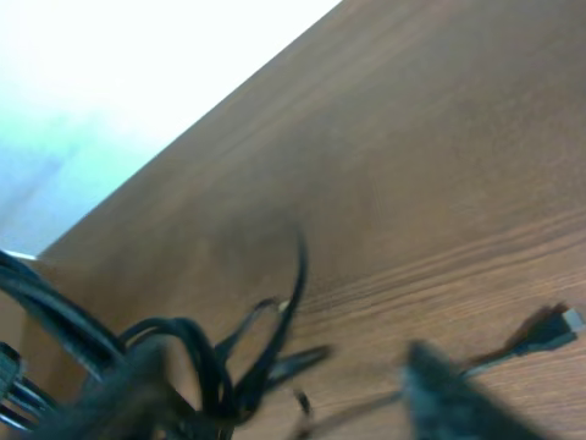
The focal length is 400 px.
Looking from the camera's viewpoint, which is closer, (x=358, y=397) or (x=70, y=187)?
(x=358, y=397)

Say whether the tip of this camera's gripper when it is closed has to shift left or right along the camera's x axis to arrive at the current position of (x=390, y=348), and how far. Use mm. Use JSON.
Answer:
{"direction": "right", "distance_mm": 89}

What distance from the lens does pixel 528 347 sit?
29.3 centimetres

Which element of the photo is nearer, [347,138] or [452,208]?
[452,208]

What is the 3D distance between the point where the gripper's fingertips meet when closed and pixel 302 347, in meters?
0.340

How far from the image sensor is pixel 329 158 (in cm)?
47.3

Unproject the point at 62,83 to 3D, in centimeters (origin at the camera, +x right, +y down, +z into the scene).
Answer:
(-34.5, -20.5, 58.7)

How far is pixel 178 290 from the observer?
0.586 m

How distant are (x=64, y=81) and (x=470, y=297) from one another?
614mm

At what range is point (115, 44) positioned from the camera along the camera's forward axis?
0.546m

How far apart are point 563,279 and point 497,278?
45mm

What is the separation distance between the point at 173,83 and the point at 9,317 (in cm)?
71.3

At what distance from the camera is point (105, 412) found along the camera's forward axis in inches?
2.51

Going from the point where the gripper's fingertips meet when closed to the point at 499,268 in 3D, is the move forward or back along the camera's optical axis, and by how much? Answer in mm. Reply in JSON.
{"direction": "forward", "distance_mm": 226}

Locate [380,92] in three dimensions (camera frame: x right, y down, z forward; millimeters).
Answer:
(100, -146, 453)

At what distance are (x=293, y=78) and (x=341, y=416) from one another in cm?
42.9

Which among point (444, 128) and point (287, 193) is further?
point (287, 193)

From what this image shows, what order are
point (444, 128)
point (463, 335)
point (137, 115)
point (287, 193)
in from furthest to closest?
point (137, 115), point (287, 193), point (444, 128), point (463, 335)

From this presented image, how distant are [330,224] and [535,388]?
237mm

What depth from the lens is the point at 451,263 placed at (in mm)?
347

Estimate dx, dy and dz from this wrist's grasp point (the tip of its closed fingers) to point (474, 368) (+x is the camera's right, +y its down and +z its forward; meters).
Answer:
(0.144, 0.083, 0.217)

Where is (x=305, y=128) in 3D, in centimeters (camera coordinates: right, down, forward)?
(1.7, -11.8, 51.3)

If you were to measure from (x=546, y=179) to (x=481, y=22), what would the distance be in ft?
0.601

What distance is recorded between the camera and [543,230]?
0.309 m

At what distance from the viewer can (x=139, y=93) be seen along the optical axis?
2.049 feet

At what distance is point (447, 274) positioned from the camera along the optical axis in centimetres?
34.6

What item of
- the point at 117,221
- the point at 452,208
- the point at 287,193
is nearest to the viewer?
the point at 452,208
